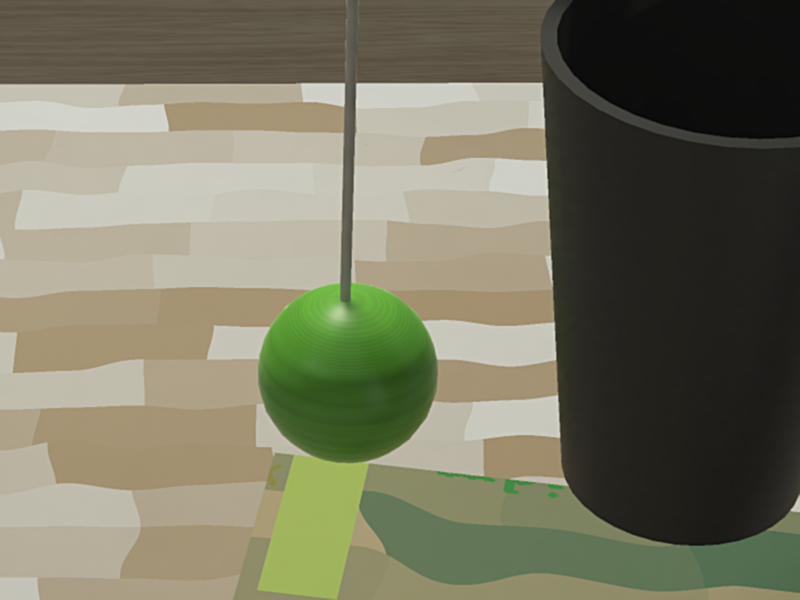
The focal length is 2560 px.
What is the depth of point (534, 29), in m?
2.372
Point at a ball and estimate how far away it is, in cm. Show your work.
Position in the image: (348, 373)
Endpoints: (258, 373), (437, 373)
Apparent size = 437 - 258 = 179 px
Real size ≈ 3.9 cm
Distance from the camera = focal length × real size / apparent size = 2560 × 3.9 / 179 = 55.8 cm
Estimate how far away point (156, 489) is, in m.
0.712
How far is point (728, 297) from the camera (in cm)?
46.3
